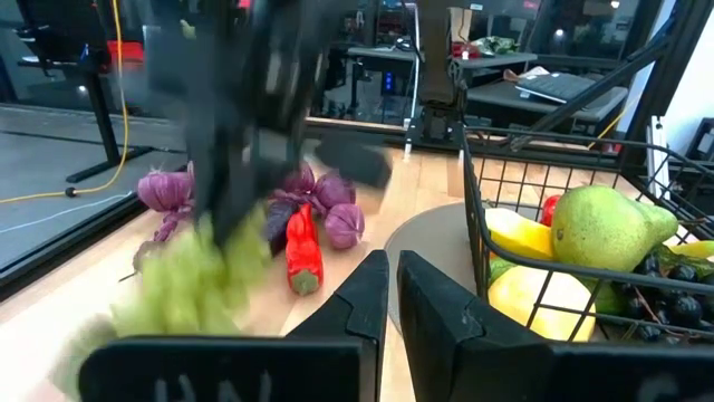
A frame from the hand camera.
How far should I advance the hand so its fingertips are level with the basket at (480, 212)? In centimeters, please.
16.3 cm

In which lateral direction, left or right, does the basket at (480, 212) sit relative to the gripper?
Right

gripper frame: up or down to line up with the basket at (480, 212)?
Down

